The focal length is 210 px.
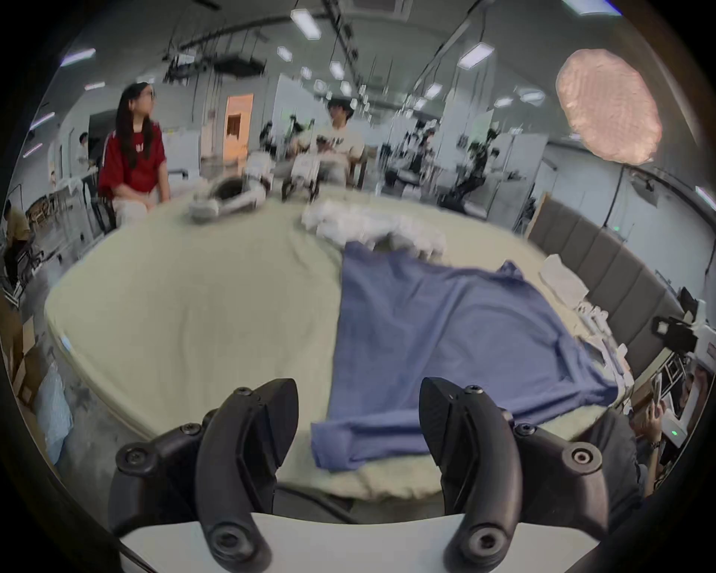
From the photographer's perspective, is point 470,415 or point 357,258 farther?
point 357,258

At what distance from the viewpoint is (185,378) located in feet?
0.57

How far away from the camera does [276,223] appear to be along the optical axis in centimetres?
53.2

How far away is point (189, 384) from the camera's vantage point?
0.565 ft

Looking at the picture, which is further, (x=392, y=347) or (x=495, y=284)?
(x=495, y=284)

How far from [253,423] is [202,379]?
190 mm

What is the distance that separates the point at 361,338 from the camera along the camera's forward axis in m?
0.28

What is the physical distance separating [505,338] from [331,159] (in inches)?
55.19

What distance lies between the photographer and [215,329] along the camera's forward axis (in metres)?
0.24

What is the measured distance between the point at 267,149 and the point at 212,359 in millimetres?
6629

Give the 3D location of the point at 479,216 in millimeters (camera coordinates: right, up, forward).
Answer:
(1628, 951, 2446)

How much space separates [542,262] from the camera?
806 millimetres

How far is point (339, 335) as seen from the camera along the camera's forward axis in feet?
0.92

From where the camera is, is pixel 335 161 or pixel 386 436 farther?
pixel 335 161

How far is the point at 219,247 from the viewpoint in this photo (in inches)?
15.59

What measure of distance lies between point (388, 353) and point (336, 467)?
0.518 ft

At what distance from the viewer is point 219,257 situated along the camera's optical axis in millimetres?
368

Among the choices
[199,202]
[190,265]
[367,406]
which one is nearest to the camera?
[367,406]

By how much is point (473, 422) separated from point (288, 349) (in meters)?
0.23

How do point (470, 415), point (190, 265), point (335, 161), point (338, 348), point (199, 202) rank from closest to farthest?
point (470, 415) → point (338, 348) → point (190, 265) → point (199, 202) → point (335, 161)

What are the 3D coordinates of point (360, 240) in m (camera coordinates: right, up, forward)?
(0.005, 0.106, 0.470)

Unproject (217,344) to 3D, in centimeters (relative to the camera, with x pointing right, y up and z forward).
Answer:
(-18.0, -7.4, 22.4)

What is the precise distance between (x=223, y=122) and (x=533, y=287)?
320.09 inches
